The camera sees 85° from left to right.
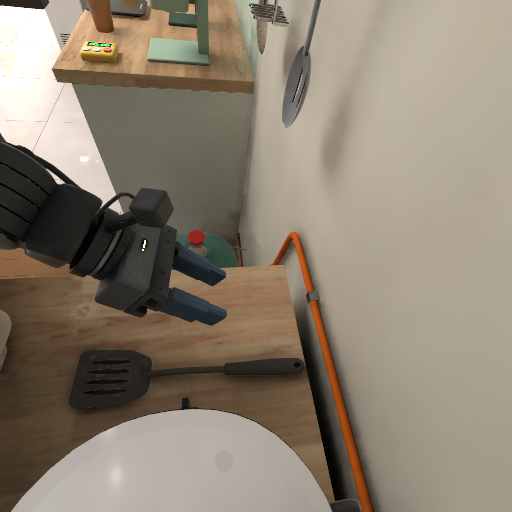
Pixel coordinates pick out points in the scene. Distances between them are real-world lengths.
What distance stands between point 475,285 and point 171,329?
39.8 centimetres

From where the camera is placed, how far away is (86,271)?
0.808 ft

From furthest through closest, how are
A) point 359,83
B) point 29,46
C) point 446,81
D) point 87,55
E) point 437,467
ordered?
point 29,46 > point 87,55 > point 359,83 > point 437,467 > point 446,81

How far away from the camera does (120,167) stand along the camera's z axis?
115.4cm

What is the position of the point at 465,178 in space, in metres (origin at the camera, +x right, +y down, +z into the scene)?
(0.151, -0.056, 0.202)

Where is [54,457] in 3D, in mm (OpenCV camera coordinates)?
(-249, 249, 346)

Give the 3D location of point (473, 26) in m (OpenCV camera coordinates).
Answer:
(0.149, -0.157, 0.191)

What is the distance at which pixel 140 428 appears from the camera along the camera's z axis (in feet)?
0.69

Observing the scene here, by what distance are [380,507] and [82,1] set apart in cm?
353.1

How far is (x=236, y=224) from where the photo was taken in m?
1.56

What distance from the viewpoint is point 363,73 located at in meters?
0.32

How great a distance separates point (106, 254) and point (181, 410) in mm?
147

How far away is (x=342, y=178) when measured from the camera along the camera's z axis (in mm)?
381

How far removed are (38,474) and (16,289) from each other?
273 mm

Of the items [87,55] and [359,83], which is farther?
[87,55]

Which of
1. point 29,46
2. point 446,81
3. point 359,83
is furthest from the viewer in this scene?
point 29,46

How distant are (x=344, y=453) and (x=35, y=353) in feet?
1.56

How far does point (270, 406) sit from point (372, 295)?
22.3 cm

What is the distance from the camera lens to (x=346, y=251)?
1.244 ft

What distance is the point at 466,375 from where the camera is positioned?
0.682 feet

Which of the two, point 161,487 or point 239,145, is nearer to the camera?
point 161,487

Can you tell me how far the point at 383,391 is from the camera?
1.018ft

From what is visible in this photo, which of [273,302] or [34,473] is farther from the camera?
[273,302]
